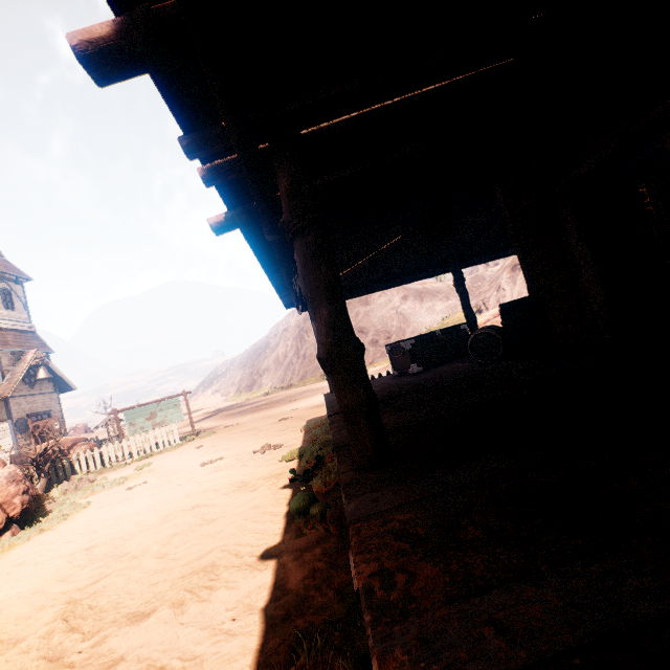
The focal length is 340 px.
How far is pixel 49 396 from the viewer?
23.3 meters

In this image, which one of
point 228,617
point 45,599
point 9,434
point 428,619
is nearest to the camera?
point 428,619

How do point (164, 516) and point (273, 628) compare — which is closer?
point (273, 628)

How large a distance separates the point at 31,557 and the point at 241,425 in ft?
33.8

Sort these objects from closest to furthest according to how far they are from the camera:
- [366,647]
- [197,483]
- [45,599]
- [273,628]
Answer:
1. [366,647]
2. [273,628]
3. [45,599]
4. [197,483]

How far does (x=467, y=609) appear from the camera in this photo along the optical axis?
3.31ft

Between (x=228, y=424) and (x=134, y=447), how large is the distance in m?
4.74

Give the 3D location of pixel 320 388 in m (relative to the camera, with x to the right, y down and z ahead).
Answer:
(-1.05, 4.02, 24.98)

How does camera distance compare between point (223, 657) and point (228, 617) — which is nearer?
point (223, 657)

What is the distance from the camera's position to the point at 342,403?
2461 millimetres

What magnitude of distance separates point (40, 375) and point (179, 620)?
26.1 metres

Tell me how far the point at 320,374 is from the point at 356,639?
38.3m

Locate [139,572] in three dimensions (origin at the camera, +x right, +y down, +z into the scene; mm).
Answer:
(-2354, 2859, 4039)

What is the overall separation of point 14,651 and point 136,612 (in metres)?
1.10

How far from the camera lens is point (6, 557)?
19.8 ft

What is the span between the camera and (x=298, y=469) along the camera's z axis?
6.36 metres

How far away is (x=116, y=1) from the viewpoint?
1.54m

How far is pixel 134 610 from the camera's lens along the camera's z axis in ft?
10.7

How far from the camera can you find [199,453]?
11305mm

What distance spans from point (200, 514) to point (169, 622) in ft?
8.80

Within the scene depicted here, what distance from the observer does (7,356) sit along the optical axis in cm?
2098

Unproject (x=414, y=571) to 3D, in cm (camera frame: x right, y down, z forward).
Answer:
(29, 87, 124)

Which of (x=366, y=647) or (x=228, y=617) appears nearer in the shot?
(x=366, y=647)
